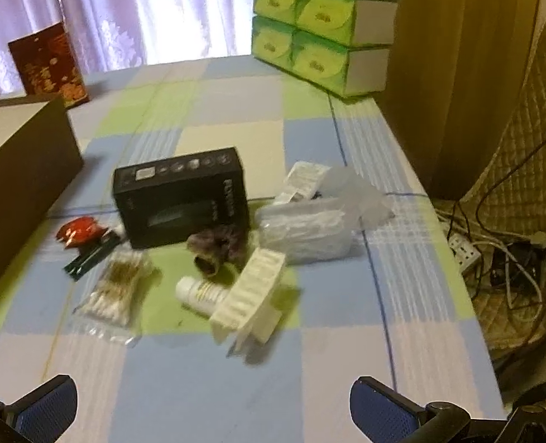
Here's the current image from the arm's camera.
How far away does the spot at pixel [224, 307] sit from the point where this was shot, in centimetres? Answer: Approximately 32.6 cm.
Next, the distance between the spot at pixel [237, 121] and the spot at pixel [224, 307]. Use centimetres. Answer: About 35.1 cm.
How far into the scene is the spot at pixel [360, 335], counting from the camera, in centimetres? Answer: The camera is 33.8 cm from the spot at pixel [360, 335].
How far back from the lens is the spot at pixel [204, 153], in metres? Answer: Roughly 0.410 m from the viewpoint.
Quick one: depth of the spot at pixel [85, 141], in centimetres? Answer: Close to 58.7 cm.
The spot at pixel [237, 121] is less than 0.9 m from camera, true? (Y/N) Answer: Y
